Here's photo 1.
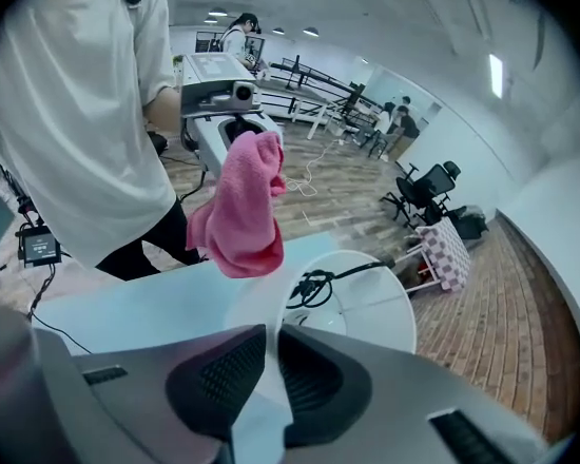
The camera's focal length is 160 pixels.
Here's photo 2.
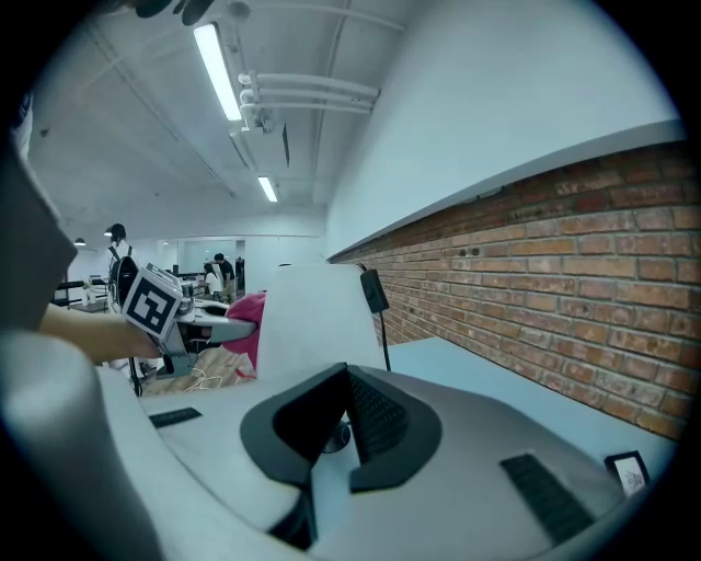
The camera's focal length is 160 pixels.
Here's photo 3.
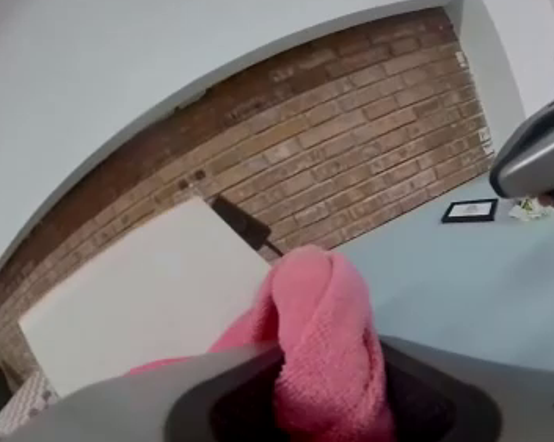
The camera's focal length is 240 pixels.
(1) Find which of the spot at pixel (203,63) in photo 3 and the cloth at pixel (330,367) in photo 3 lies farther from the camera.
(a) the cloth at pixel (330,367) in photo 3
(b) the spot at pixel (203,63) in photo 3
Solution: b
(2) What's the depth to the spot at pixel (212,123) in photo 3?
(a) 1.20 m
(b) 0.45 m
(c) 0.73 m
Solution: c
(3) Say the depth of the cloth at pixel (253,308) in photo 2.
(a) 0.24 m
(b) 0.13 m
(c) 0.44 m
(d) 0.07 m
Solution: a
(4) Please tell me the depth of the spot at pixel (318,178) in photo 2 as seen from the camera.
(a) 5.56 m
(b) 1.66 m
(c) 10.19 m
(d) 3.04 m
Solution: d
